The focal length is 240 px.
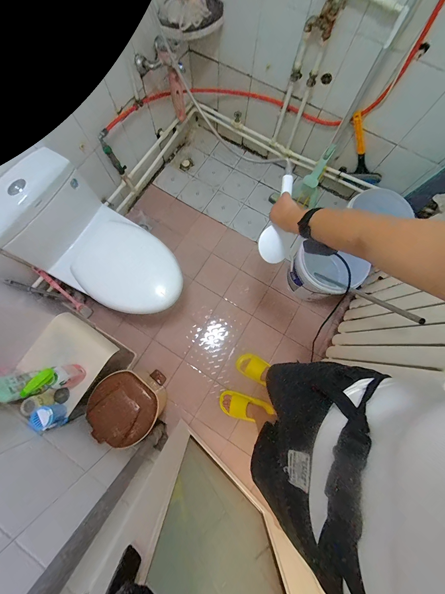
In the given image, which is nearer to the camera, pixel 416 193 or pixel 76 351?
pixel 76 351

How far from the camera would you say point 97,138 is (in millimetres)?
1044

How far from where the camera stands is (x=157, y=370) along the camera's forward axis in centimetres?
126.1

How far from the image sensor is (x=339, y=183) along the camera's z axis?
1397 millimetres

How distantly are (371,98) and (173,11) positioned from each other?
0.889 metres

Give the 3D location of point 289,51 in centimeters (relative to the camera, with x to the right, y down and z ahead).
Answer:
(27.9, -103.1, 97.4)

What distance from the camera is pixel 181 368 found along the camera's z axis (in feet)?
4.306

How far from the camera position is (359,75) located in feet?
3.082

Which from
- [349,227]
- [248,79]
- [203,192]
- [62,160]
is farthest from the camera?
[203,192]

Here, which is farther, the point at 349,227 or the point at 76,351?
the point at 76,351

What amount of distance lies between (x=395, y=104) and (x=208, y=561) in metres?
1.992

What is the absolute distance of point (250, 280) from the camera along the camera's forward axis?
143.4 cm

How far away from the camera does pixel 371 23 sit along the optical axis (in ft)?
2.601

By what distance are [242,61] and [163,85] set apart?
401 mm

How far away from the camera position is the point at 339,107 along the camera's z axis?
3.519ft

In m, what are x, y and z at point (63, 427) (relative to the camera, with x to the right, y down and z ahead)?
(-0.581, 0.468, 0.902)

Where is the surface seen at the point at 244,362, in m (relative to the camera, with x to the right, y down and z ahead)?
(0.112, 0.335, 1.302)

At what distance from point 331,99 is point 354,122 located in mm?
148

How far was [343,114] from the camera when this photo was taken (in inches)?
43.06

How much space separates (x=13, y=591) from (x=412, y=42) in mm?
1727

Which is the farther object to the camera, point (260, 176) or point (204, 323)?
point (260, 176)

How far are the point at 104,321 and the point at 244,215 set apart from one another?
103.8 centimetres

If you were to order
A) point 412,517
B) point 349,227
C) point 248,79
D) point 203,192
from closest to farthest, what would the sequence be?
point 412,517, point 349,227, point 248,79, point 203,192
